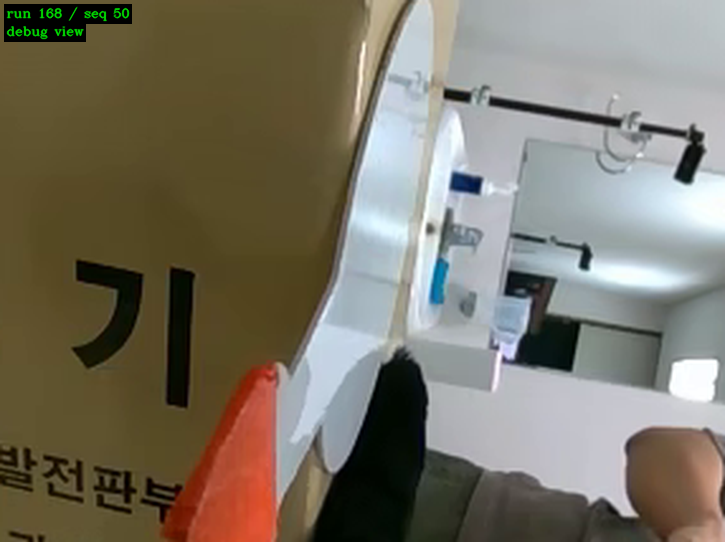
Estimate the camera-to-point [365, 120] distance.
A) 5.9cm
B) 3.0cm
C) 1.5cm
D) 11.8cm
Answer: D
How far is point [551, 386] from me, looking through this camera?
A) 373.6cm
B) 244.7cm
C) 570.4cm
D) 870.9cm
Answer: B
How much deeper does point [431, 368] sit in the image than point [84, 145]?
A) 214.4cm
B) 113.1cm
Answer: A
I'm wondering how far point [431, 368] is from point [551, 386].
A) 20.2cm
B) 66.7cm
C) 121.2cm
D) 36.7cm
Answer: D
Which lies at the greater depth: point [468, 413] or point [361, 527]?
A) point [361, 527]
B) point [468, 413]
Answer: B
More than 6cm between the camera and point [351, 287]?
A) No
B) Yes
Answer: B
